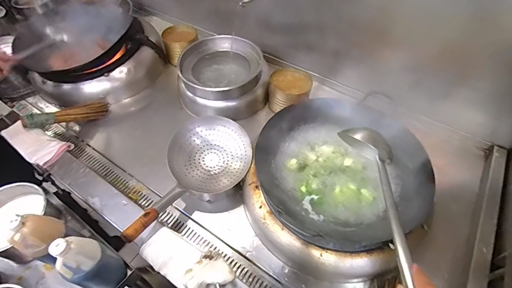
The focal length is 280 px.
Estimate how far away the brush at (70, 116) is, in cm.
102.5
